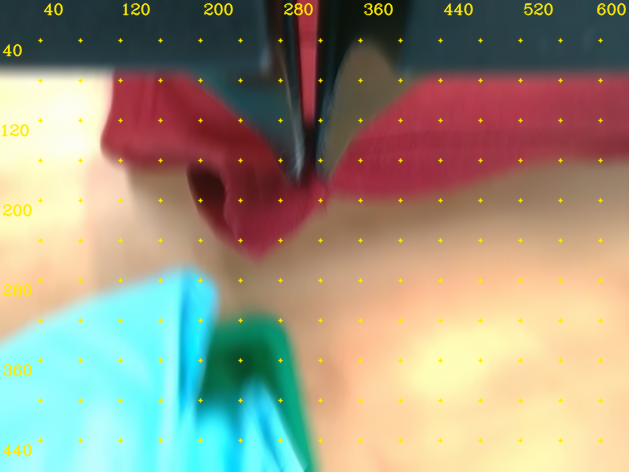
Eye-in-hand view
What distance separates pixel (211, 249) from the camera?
The distance between the lens and pixel (211, 249) is 0.357 m.

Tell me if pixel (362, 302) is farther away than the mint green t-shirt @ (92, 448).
Yes.

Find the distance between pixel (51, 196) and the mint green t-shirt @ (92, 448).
The direct distance between pixel (51, 196) and the mint green t-shirt @ (92, 448) works out to 0.155 m.

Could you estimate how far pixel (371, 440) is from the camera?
Pixel (371, 440) lies at roughly 0.387 m from the camera.

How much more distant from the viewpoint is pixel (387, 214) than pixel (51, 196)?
Measured from the camera, pixel (387, 214) sits behind pixel (51, 196) by 0.059 m.

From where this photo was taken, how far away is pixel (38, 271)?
Pixel (38, 271) has a depth from the camera of 0.328 m.

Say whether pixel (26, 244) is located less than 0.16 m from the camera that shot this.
No.

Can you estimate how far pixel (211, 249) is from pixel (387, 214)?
Pixel (211, 249) lies at a distance from pixel (387, 214) of about 0.130 m.

